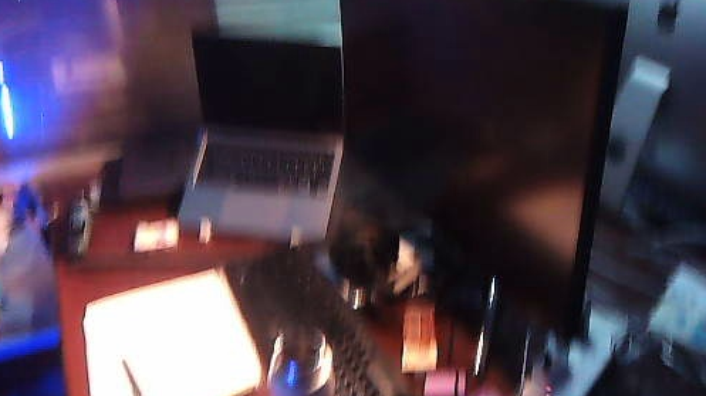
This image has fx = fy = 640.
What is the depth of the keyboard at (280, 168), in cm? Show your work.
Actual size ≈ 27.4 cm
Opposite edges: (202, 162), (331, 173)
Apparent size = √((331 − 202)² + (173 − 162)²) = 129 px
Depth = focal length × actual size ÷ apparent size = 640 × 27.4 ÷ 129 = 135.9 cm
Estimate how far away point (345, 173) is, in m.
1.336
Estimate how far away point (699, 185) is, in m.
1.307
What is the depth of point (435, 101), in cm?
96.0
